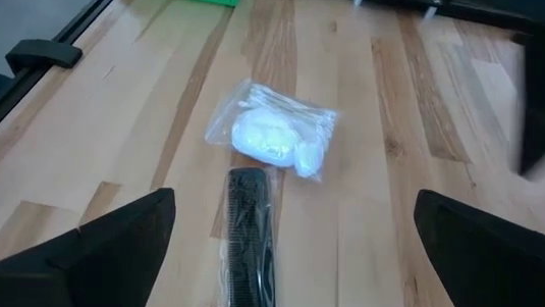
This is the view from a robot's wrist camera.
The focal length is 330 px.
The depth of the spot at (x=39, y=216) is 21.4 centimeters.
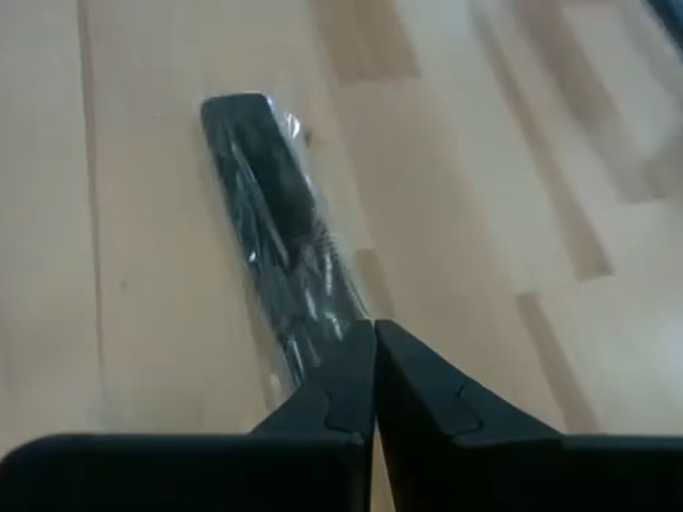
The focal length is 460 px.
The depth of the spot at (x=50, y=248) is 14.4 centimeters.
